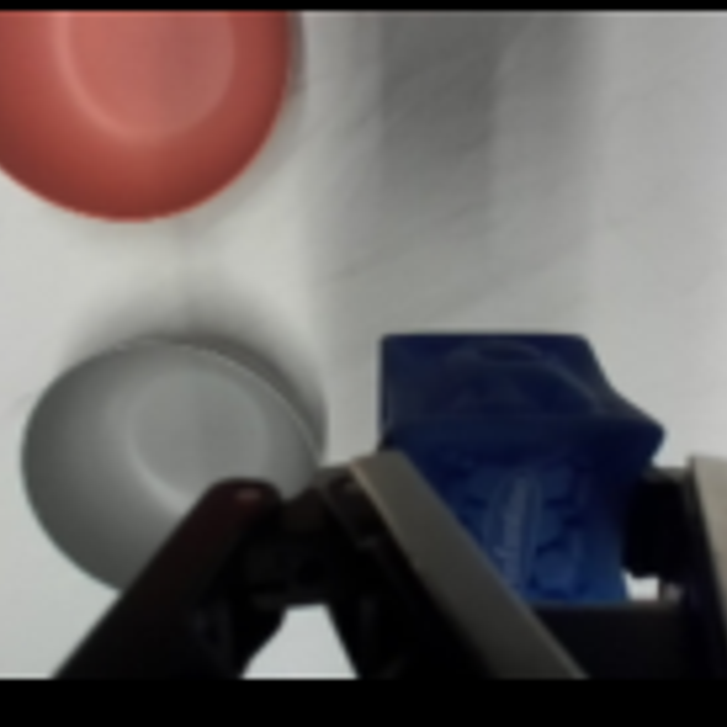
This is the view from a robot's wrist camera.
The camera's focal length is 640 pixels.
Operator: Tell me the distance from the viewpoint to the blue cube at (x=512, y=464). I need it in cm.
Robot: 12.5 cm
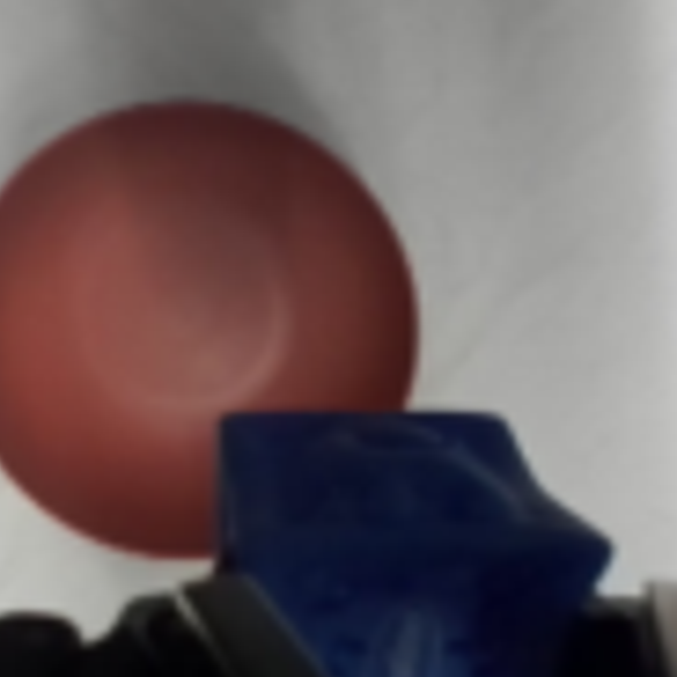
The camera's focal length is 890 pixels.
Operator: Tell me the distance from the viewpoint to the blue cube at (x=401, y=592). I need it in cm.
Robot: 12.3 cm
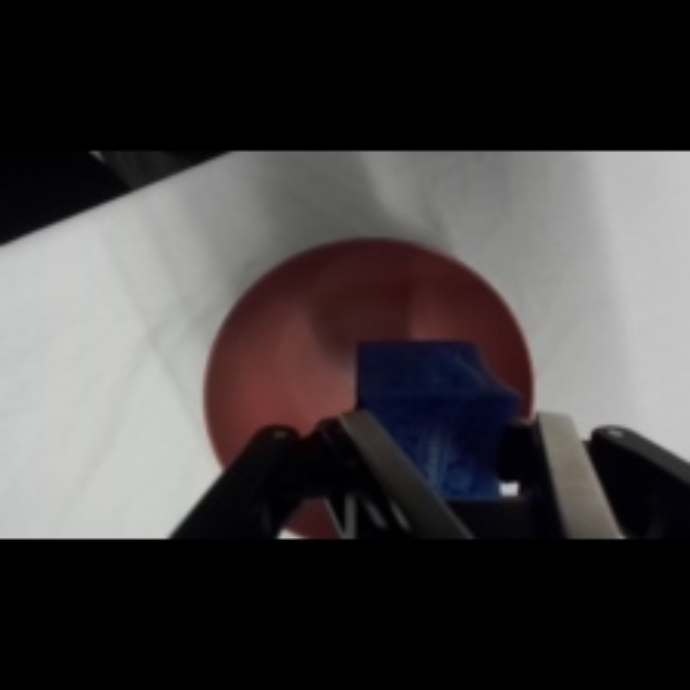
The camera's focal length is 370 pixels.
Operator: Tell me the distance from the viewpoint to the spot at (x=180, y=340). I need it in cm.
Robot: 24.2 cm
